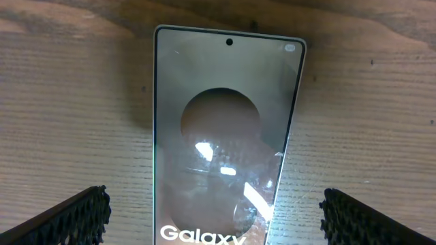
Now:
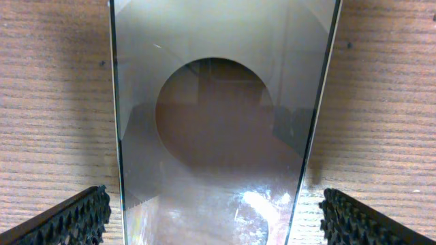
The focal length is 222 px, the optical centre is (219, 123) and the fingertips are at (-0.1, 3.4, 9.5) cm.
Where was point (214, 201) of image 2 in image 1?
[218, 185]
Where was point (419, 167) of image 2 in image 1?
[368, 164]
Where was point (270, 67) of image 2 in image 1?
[258, 95]
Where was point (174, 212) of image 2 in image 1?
[190, 193]
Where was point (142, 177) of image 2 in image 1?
[168, 167]
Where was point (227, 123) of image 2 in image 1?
[228, 131]
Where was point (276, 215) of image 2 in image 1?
[263, 196]
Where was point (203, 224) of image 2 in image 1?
[210, 203]
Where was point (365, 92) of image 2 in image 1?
[327, 111]
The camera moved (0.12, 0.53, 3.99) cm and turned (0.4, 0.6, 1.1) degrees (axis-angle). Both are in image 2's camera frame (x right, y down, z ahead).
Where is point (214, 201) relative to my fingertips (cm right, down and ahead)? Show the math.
Same point in image 1: (218, 185)
Lens distortion: small, but there's too little parallax to triangulate reliably
Estimated depth ≈ 9.9 cm
Right of the camera = (x − centre x) × depth ÷ focal length = (214 − 219) × 9.9 ÷ 222 = -0.2 cm
Down from the camera = (y − centre y) × depth ÷ focal length = (201 − 123) × 9.9 ÷ 222 = 3.5 cm
Offset = (right, down, depth) − fingertips = (-0.2, 3.5, 9.9) − (-0.1, 3.4, 9.5) = (-0.1, 0.1, 0.4) cm
Would the fingertips close on that exact spot? yes
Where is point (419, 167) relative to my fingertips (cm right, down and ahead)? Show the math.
Same point in image 1: (368, 164)
Lens distortion: small
With the camera's turn undone = (368, 164) rotated by (-0.4, -0.6, -1.1) degrees = (366, 162)
Disparity in x = 366 − 419 = -53 px
Pixels from centre = 366 − 219 = 147 px
Depth = (focal length × move right − pixels from centre × move ahead) ÷ disparity = (222 × 0.12 − 147 × 3.99) ÷ (-53) = (26.64 − 586.53) ÷ (-53) = -559.89 ÷ (-53) = 10.6 cm
Right of the camera ≈ 9.7 cm
Down from the camera ≈ 2.1 cm
Offset = (right, down, depth) − fingertips = (9.7, 2.1, 10.6) − (-0.1, 3.4, 9.5) = (9.8, -1.3, 1.1) cm
Would the fingertips close on that exact spot? no
